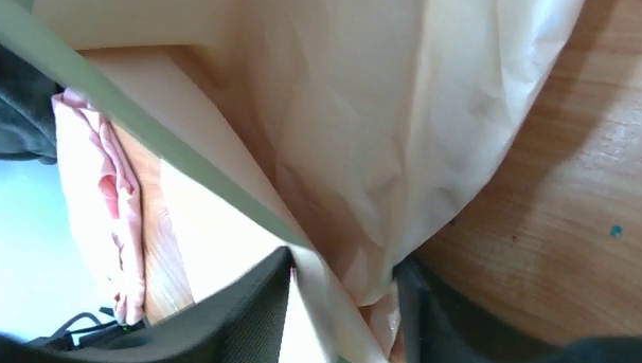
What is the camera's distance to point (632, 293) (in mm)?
93

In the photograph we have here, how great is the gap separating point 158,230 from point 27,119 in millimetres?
267

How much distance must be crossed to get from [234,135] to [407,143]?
0.062 meters

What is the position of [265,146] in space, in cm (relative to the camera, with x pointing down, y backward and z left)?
(-1.2, -16.7, 1.9)

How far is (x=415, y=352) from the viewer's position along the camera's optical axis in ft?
0.338

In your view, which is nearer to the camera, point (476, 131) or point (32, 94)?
point (476, 131)

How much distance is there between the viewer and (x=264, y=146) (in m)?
0.168

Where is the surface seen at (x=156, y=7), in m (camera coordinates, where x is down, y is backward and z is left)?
(-0.050, -0.138, 0.047)

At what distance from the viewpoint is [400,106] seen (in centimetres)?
12.3

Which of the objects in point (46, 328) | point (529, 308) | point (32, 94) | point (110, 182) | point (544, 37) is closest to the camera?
point (544, 37)

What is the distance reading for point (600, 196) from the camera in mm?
96

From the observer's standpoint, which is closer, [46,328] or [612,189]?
[612,189]

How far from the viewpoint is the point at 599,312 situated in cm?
10.0

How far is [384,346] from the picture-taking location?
0.157 m

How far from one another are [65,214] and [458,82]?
83.8 centimetres

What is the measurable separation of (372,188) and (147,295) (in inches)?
18.23

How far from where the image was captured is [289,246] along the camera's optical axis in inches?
5.40

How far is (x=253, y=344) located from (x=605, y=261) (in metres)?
0.080

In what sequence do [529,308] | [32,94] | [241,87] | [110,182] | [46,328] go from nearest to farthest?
[529,308]
[241,87]
[110,182]
[32,94]
[46,328]

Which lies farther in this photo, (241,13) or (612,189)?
(241,13)

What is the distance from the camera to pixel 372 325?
0.503 feet

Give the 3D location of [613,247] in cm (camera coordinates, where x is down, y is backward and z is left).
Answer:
(1.5, -9.5, -6.6)

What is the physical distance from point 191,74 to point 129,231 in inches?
14.11
